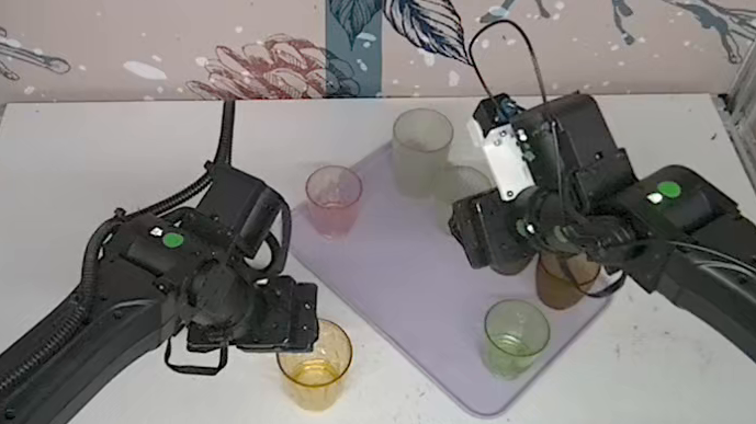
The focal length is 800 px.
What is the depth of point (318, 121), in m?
1.255
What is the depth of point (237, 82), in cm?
123.5
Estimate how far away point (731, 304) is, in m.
0.517
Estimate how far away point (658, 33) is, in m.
1.178
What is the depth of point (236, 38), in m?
1.180
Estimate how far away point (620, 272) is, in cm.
55.9
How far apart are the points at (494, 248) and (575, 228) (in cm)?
12.6
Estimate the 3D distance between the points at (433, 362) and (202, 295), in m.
0.447
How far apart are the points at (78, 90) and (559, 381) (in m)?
0.819
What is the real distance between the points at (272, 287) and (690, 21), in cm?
79.0
